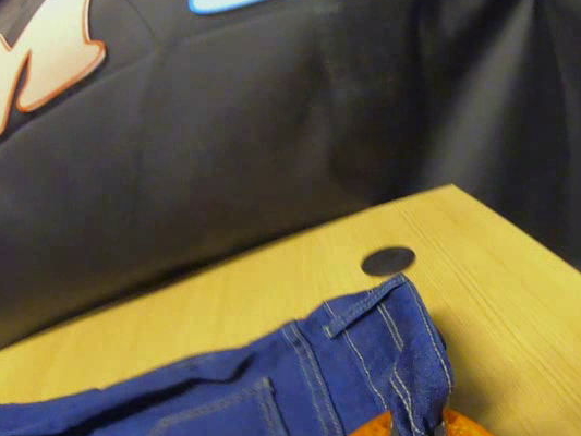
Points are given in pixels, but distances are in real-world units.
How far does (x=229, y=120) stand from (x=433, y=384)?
13.69 inches

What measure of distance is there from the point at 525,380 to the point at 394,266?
7.53 inches

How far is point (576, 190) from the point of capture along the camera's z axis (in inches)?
18.77

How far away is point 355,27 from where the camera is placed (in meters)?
0.367

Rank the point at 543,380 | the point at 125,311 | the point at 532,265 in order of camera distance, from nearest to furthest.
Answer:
1. the point at 543,380
2. the point at 532,265
3. the point at 125,311

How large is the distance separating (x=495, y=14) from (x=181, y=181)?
0.520m

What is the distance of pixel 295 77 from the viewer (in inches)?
14.73

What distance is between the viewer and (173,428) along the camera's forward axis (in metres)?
0.187

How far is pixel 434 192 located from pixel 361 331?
345mm

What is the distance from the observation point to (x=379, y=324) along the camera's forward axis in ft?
0.666

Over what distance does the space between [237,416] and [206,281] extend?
269mm

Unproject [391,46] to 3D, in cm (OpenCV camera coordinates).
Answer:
(10.6, -25.6, 39.1)

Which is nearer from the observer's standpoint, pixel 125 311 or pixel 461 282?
pixel 461 282

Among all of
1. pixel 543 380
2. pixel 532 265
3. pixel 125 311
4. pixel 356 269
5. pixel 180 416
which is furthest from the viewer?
pixel 125 311

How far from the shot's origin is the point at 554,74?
1.381 feet

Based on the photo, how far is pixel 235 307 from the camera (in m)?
0.360

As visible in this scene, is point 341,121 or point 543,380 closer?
point 543,380

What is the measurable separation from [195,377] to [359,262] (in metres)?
0.215

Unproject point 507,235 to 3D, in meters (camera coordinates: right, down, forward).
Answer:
(0.225, 0.017, 0.314)

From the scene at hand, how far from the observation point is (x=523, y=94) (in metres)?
0.439

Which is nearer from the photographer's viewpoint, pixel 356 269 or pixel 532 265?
pixel 532 265

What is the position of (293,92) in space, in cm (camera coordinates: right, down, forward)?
(-0.7, -16.2, 38.0)

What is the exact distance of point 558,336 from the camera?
17.2 cm
